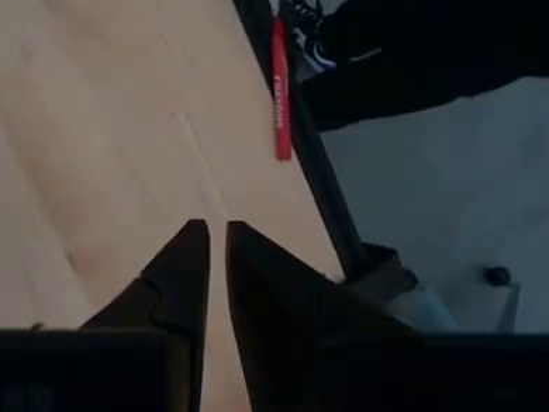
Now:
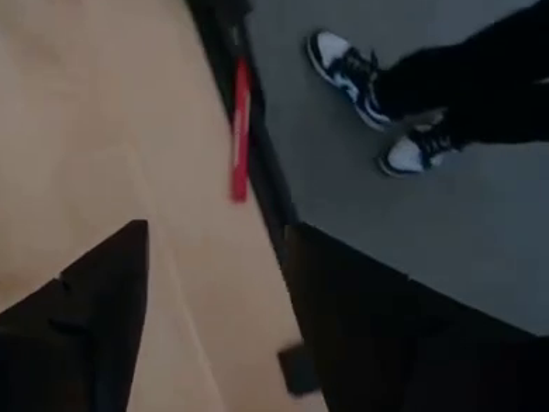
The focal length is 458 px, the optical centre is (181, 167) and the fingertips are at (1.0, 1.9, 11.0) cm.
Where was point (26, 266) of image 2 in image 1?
[103, 244]
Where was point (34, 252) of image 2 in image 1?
[110, 231]
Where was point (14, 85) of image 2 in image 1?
[66, 64]
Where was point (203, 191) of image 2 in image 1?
[253, 154]
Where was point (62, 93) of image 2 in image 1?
[114, 70]
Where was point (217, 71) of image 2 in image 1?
[251, 36]
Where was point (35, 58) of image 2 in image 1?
[84, 36]
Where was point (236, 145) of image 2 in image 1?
[278, 107]
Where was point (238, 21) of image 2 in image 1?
out of view
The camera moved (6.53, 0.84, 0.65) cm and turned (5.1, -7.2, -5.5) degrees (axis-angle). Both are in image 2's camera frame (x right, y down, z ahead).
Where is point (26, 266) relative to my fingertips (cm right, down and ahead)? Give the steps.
Match in image 1: (103, 244)
Lens distortion: small
Without the rotation = (103, 244) rotated by (-5.1, 7.2, 5.5) degrees = (151, 280)
Shift in x = 151 - 26 = 125 px
Pixels from centre = 151 - 181 = -30 px
Depth = (focal length * move right - pixels from centre * move ahead) / shift = (458 * 6.53 - (-30) * 0.65) / 125 = (2990.74 - (-19.5)) / 125 = 3010.24 / 125 = 24.1 cm
Right of the camera = (x - centre x) * depth / focal length = (26 - 181) * 24.1 / 458 = -8.2 cm
Down from the camera = (y - centre y) * depth / focal length = (266 - 167) * 24.1 / 458 = 5.2 cm
From the fingertips = (right, down, depth) - fingertips = (-8.2, 5.2, 24.1) - (1.0, 1.9, 11.0) = (-9.2, 3.3, 13.1) cm
Would the fingertips close on that exact spot? no
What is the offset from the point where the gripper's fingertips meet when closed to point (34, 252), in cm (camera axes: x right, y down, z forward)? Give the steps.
Match in image 1: (110, 231)
Lens distortion: small
Without the rotation = (110, 231) rotated by (-5.1, 7.2, 5.5) degrees = (160, 268)
Shift in x = 160 - 34 = 126 px
Pixels from centre = 160 - 181 = -21 px
Depth = (focal length * move right - pixels from centre * move ahead) / shift = (458 * 6.53 - (-21) * 0.65) / 126 = (2990.74 - (-13.65)) / 126 = 3004.39 / 126 = 23.8 cm
Right of the camera = (x - centre x) * depth / focal length = (34 - 181) * 23.8 / 458 = -7.6 cm
Down from the camera = (y - centre y) * depth / focal length = (252 - 167) * 23.8 / 458 = 4.4 cm
From the fingertips = (right, down, depth) - fingertips = (-7.6, 4.4, 23.8) - (1.0, 1.9, 11.0) = (-8.6, 2.5, 12.8) cm
Would the fingertips close on that exact spot? no
